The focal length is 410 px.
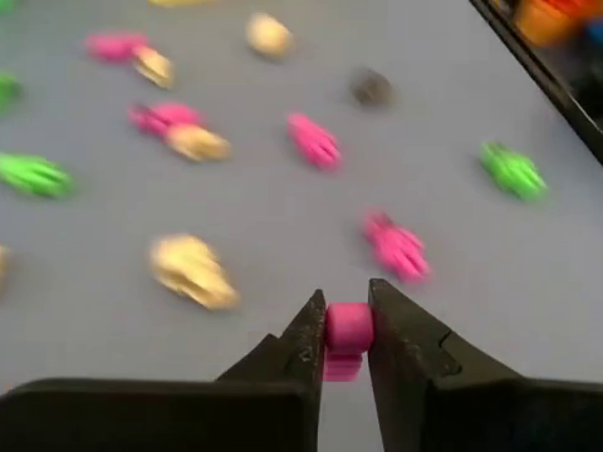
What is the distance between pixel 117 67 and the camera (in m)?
0.262

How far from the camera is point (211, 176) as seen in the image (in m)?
0.209

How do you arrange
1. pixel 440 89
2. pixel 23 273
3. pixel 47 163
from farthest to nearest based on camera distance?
pixel 440 89, pixel 47 163, pixel 23 273

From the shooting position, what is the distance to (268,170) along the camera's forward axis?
8.47 inches

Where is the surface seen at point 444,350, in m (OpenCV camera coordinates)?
(0.023, 0.021, 0.067)

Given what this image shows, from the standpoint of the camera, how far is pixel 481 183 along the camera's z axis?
0.221m

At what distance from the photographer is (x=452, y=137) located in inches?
9.57

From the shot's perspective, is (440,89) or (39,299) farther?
(440,89)

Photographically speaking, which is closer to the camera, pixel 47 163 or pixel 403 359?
pixel 403 359

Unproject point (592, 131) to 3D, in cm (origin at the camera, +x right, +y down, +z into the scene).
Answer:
(17.2, -5.6, 24.4)

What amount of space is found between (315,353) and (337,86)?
23.0cm

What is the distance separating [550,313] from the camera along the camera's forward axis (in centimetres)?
17.7

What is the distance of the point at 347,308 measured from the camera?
94mm

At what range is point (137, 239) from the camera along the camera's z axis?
0.182 meters

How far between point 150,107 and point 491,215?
200 millimetres

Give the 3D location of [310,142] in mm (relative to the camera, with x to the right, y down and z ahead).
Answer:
(5, -44, 217)

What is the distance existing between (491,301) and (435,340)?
0.403 ft

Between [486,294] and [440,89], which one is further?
[440,89]

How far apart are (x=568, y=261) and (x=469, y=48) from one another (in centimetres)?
19.1

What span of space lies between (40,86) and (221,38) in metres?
0.124

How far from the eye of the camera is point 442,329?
7.7cm

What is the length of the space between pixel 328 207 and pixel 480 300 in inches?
3.17

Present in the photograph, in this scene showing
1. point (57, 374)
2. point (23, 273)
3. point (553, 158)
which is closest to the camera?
point (57, 374)
